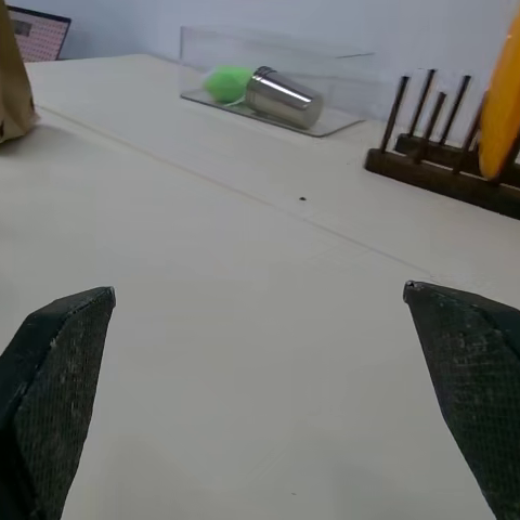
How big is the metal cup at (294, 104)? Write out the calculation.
Real size ~ 10.4 cm
Edge pixels: (248, 82), (319, 117)
Size in the image = sqrt((319 - 248)**2 + (117 - 82)**2) = 79 px
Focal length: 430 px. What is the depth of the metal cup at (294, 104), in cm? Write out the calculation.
Depth = focal length * real size / size in the image = 430 * 10.4 / 79 = 56.6 cm
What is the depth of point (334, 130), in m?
0.557
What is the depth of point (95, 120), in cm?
49.0
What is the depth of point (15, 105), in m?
0.394
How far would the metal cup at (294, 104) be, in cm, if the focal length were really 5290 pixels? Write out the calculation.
Depth = focal length * real size / size in the image = 5290 * 10.4 / 79 = 696.4 cm
